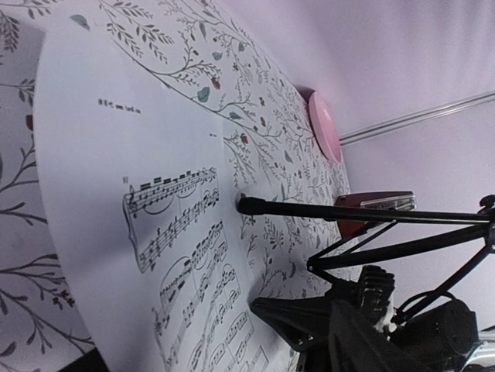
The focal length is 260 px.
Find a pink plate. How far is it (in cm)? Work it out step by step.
Position in the image: (323, 139)
Edge pixels: (312, 93), (335, 162)
Apparent size = √((335 − 312)² + (162 − 93)²) = 73 px
Real size ≈ 17.9 cm
Depth = focal length × real size ÷ apparent size = 260 × 17.9 ÷ 73 = 63.8 cm
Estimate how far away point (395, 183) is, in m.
0.82
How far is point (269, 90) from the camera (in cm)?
43.2
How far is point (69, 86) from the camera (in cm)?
13.7
